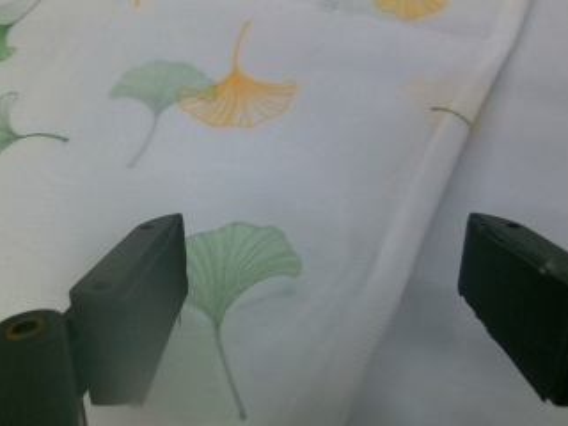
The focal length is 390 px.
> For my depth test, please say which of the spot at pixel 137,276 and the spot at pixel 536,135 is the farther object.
the spot at pixel 536,135
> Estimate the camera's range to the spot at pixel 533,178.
13.4cm
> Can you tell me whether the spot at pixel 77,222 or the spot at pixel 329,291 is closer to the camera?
the spot at pixel 329,291
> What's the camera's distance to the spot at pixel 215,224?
15.0cm
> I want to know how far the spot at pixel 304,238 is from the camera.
14.1cm
